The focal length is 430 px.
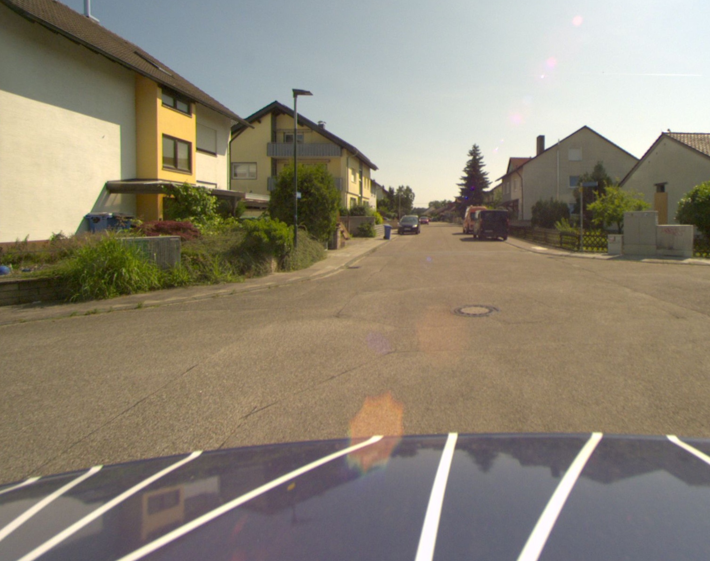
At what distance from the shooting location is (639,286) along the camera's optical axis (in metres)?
8.40

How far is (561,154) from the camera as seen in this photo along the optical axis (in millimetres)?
36549

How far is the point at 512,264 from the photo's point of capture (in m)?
13.4

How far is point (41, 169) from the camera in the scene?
14.4 m

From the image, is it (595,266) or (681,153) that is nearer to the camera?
(595,266)

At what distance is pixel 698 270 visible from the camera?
10433mm

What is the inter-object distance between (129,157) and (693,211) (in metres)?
21.8

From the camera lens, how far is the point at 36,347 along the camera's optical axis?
23.2ft

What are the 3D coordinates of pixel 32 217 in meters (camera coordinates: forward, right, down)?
(14.31, -8.73, -1.93)

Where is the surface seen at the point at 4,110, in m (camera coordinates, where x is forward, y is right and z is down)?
(13.20, -8.92, -4.61)

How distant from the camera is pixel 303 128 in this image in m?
36.7

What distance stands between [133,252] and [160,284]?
0.83 m

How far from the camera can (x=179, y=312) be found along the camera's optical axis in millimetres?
8691

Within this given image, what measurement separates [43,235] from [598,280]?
1552 cm

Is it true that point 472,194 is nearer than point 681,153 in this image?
No

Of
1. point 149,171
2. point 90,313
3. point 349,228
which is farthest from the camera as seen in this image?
point 349,228

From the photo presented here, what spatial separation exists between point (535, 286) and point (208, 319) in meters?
6.53

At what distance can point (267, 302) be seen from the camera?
9.09 metres

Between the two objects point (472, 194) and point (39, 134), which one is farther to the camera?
point (472, 194)

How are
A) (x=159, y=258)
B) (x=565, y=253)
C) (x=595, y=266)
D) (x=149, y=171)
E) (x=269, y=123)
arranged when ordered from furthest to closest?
(x=269, y=123)
(x=149, y=171)
(x=565, y=253)
(x=595, y=266)
(x=159, y=258)

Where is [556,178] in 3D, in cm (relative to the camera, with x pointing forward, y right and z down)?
(3694, 1934, -957)

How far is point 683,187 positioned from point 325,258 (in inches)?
723

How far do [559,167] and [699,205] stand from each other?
977 inches
